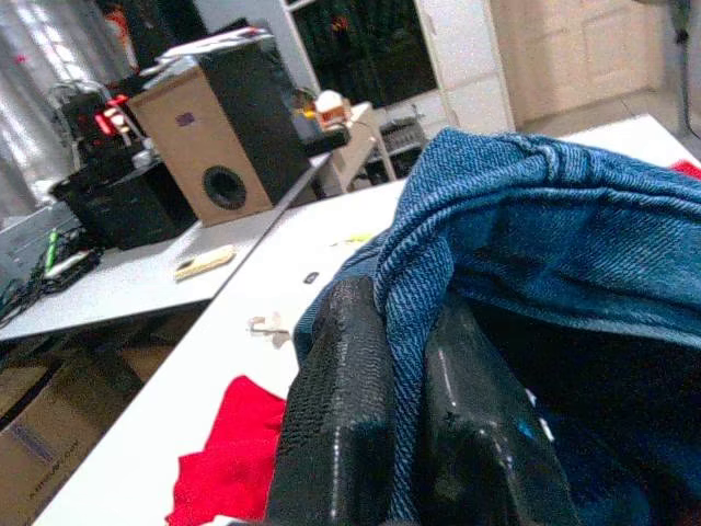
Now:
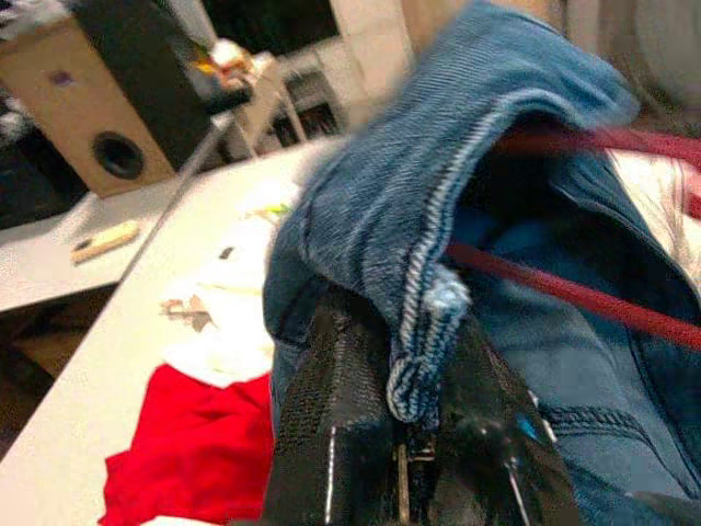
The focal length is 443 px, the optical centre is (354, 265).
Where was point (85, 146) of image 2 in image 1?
[198, 179]
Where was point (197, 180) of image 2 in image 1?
[292, 212]
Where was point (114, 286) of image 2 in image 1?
[207, 303]
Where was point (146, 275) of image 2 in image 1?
[236, 295]
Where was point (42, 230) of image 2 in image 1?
[154, 252]
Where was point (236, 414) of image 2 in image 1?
hidden
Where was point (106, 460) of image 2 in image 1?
[179, 459]
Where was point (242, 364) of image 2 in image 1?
hidden
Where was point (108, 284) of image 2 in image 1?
[203, 300]
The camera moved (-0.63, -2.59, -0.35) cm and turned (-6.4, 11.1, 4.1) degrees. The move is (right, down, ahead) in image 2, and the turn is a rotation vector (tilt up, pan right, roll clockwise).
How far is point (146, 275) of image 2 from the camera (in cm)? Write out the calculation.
Match in image 1: (236, 295)
Lens distortion: small
With the camera's turn undone = (236, 295) rotated by (6.4, -11.1, -4.1) degrees = (139, 258)
Parallax in y = 258 - 275 = -17 px
Pixels from centre = 258 - 265 = -7 px
Depth = (focal length * move down - pixels from centre * move ahead) / parallax = (443 * (-2.59) - (-7) * (-0.35)) / (-17) = (-1147.37 - 2.45) / (-17) = -1149.82 / (-17) = 67.6 cm
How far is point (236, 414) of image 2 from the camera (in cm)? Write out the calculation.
Match in image 1: hidden, so can't triangulate
Depth ≈ 37.7 cm
